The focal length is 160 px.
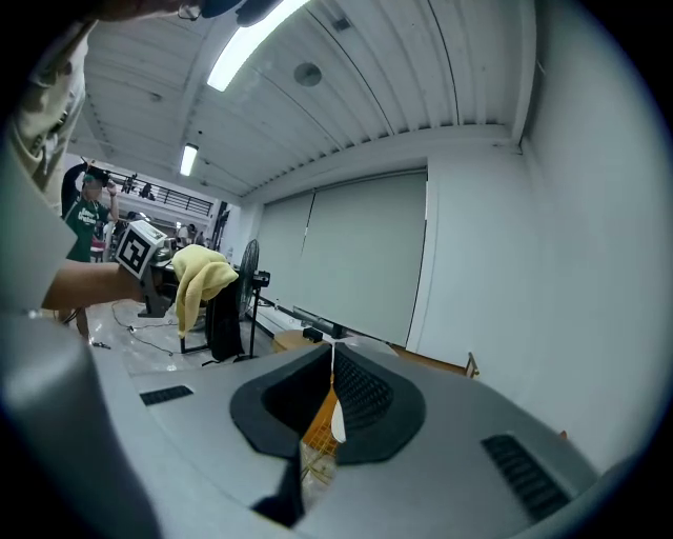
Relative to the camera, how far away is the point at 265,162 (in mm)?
2426

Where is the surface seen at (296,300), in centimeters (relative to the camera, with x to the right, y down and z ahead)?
(-64.5, 56.1, 244.9)

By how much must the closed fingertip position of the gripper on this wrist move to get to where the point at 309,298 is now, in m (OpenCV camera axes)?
(-0.388, 0.434, 2.179)

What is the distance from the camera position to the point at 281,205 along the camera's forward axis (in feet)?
10.417

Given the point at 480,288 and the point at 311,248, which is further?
the point at 311,248

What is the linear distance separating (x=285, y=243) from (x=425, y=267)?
7.711ft

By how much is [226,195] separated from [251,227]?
1380mm

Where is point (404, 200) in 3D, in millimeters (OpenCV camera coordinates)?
(783, -748, 1680)

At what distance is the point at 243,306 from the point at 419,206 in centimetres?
217.5

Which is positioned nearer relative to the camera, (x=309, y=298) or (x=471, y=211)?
(x=471, y=211)

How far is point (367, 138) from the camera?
5.614ft

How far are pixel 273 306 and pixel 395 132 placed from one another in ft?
10.761

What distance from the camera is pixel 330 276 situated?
6.964 ft

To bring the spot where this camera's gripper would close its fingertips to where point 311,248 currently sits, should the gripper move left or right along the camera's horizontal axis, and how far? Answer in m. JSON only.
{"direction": "left", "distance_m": 0.374}

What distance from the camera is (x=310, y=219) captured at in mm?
2538

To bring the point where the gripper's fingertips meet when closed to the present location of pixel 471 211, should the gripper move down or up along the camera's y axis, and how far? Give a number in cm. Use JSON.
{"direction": "up", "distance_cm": 53.0}

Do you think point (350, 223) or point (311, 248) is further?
point (311, 248)

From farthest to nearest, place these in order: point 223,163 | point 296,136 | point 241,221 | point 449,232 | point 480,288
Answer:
point 241,221 > point 223,163 > point 296,136 > point 449,232 > point 480,288

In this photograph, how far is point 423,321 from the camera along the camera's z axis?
1245 millimetres

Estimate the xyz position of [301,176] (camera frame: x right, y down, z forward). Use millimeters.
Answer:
(-604, -1526, 2484)

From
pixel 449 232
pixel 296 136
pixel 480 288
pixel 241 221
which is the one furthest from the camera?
pixel 241 221

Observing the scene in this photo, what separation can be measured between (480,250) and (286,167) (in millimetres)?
3089

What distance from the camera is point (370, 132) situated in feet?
5.208

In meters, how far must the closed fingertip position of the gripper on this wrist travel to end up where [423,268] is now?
1.441

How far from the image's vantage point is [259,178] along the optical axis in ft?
9.782

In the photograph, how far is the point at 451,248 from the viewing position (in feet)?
3.904

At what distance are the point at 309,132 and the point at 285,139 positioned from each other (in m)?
0.408
